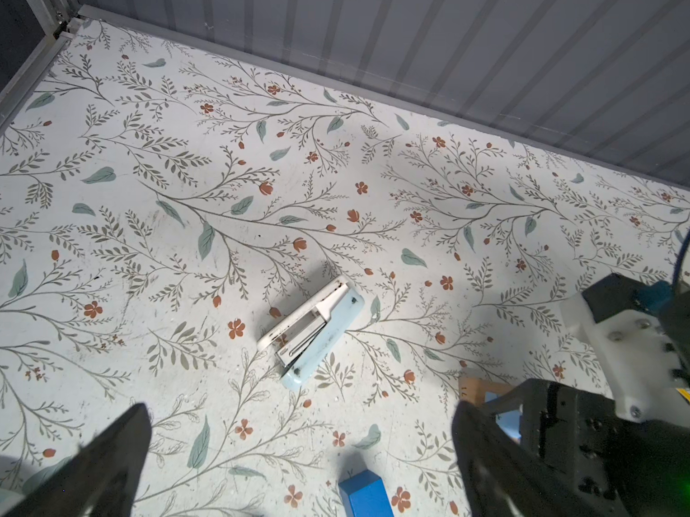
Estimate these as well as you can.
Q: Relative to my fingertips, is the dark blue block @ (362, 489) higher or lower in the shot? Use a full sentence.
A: In the shot, the dark blue block @ (362, 489) appears lower than the fingertips.
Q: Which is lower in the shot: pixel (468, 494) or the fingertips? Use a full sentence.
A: Pixel (468, 494) is lower in the shot.
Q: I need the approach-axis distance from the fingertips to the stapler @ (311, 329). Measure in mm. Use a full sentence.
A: Measured along the approach axis, the fingertips are short of the stapler @ (311, 329) by 151 mm.
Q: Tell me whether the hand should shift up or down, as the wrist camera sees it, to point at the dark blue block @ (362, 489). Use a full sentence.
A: In image space, the end effector points at the dark blue block @ (362, 489) after moving down.
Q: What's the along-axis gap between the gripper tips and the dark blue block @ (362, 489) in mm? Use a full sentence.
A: The forward distance from the fingertips along the approach axis to the dark blue block @ (362, 489) is 68 mm.
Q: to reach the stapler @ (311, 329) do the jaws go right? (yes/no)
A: Yes
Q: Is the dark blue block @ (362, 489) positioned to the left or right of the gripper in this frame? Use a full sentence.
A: In the photo, the dark blue block @ (362, 489) is found to the right of the gripper.
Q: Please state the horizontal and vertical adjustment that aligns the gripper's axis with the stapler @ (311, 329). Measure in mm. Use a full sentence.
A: To center the stapler @ (311, 329) on the tool axis, the gripper moves 12 mm right and 97 mm down.
